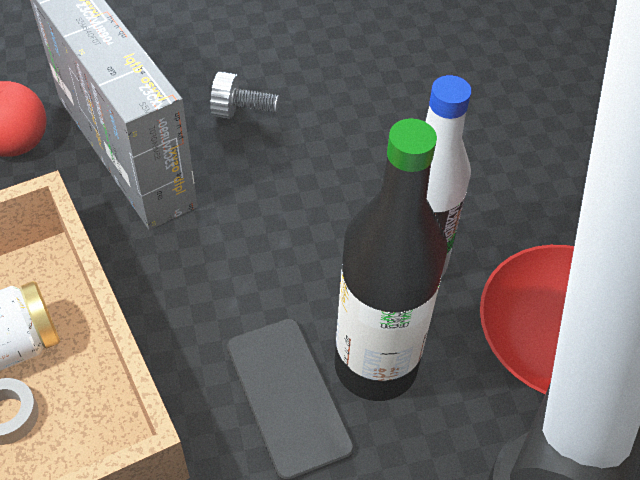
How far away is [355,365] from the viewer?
2.430 feet

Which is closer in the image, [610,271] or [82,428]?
[610,271]

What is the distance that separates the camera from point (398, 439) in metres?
0.76

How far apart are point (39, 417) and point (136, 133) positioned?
0.26 m

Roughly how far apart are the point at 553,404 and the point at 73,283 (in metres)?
0.47

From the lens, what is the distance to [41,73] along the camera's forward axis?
1.01 metres

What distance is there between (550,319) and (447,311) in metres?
0.10

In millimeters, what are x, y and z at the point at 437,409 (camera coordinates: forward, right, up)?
(776, 103, -148)

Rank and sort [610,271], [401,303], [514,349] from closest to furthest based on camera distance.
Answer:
1. [610,271]
2. [401,303]
3. [514,349]

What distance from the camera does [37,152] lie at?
937 millimetres

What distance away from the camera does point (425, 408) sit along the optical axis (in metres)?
0.78

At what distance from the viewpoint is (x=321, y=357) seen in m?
0.80

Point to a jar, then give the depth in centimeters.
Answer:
[24,324], 74.6 centimeters

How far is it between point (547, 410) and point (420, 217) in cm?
15.8

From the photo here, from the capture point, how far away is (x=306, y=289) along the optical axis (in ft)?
2.77

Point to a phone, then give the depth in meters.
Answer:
(289, 400), 0.768 meters

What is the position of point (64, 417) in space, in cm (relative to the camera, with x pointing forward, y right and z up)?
(75.9, -21.9, -15.2)

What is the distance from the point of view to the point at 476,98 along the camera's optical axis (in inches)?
39.38

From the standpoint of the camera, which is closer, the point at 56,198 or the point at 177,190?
the point at 56,198
